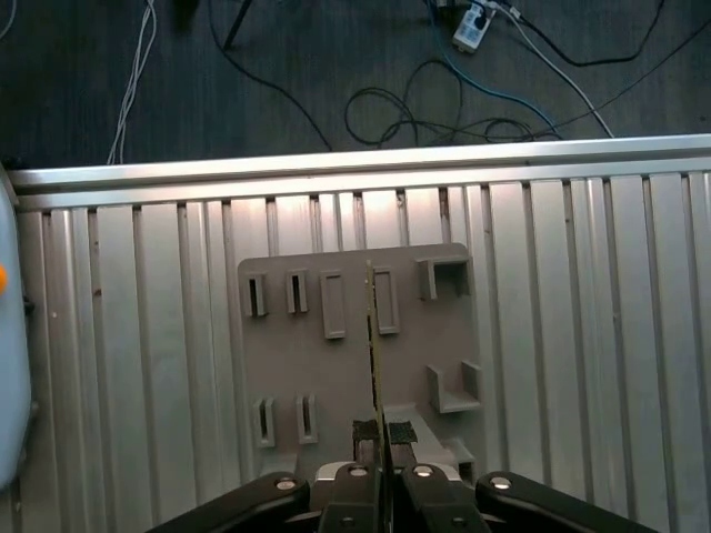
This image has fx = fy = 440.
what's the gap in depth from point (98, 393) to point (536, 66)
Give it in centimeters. 91.8 cm.
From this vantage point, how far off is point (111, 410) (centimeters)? 38.7 cm.
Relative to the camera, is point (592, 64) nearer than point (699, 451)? Nope.
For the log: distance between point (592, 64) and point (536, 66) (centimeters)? 18.3 cm.
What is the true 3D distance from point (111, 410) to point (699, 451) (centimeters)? 54.6 cm.
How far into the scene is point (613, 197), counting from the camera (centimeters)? 41.7 cm.
